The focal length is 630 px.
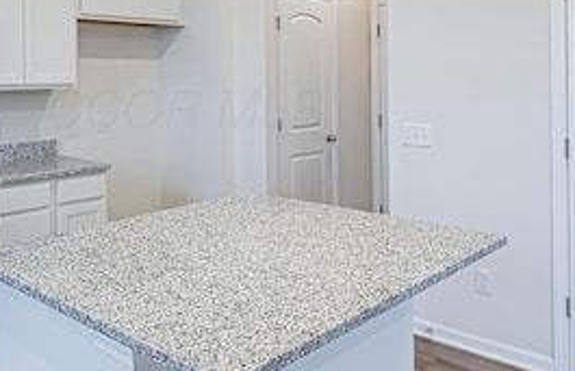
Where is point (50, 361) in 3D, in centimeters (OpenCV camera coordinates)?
(-63, 46, 165)

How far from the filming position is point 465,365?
3.47 meters

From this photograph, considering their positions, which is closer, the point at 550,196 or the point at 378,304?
the point at 378,304

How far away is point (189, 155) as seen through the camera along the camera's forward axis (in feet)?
15.1

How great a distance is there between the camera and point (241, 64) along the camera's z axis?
14.2 ft

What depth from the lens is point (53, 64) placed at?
3621 millimetres

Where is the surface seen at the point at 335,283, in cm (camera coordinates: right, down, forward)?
(10, 23, 165)

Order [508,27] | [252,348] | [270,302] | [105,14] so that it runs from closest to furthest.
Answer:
[252,348], [270,302], [508,27], [105,14]

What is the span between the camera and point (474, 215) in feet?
11.4

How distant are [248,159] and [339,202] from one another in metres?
1.18

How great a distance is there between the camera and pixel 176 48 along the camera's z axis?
458cm

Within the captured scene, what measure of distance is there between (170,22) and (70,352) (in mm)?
3183

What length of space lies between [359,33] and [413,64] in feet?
6.25

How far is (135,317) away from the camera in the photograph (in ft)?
4.44

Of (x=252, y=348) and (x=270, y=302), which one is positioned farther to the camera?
(x=270, y=302)

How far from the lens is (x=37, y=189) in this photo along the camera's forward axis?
337 cm

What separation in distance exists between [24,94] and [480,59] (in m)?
2.69

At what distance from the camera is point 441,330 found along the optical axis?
3.73 meters

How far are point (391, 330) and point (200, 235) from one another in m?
0.69

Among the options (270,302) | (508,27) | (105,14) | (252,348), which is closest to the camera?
(252,348)

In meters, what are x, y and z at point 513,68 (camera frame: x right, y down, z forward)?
(1.07, -0.59, 3.26)

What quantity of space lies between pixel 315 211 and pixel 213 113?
215 centimetres

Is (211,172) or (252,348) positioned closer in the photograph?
(252,348)
